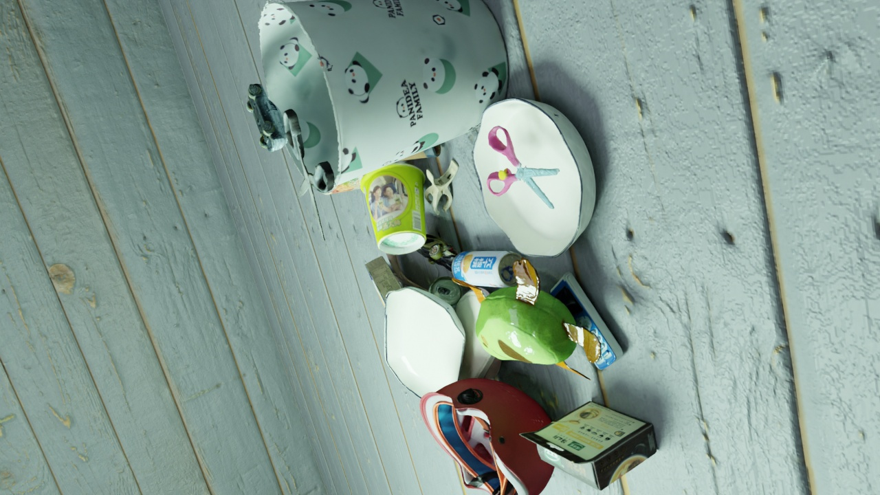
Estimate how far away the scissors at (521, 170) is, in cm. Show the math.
Edges: (493, 127), (553, 208)
Physical size across the view: about 12.0 cm
Apparent size = sqrt((553 - 493)^2 + (208 - 127)^2) = 101 px
Focal length: about 630 px
Distance from the camera = focal length * physical size / apparent size = 630 * 12.0 / 101 = 74.9 cm
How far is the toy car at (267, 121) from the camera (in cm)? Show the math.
Edges: (254, 83), (279, 150)
Physical size across the view: about 9.1 cm
Apparent size = sqrt((279 - 254)^2 + (150 - 83)^2) = 72 px
Distance from the camera = focal length * physical size / apparent size = 630 * 9.1 / 72 = 79.6 cm
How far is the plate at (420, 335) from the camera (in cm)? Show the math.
Edges: (420, 289), (420, 397)
Physical size across the view: about 18.6 cm
Apparent size = 397 - 289 = 108 px
Distance from the camera = focal length * physical size / apparent size = 630 * 18.6 / 108 = 108.5 cm
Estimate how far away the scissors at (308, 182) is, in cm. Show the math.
Edges: (294, 110), (324, 240)
Physical size across the view: about 16.5 cm
Apparent size = sqrt((324 - 294)^2 + (240 - 110)^2) = 133 px
Distance from the camera = focal length * physical size / apparent size = 630 * 16.5 / 133 = 78.2 cm
